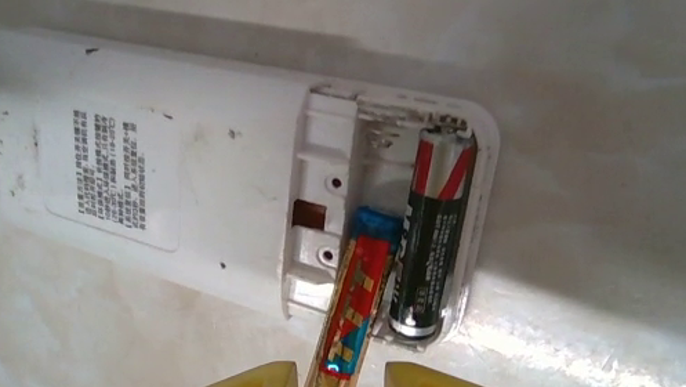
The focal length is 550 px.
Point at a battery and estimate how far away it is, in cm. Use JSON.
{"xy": [446, 149], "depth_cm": 9.7}
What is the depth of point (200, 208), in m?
0.12
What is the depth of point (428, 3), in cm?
10.5
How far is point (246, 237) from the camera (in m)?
0.11
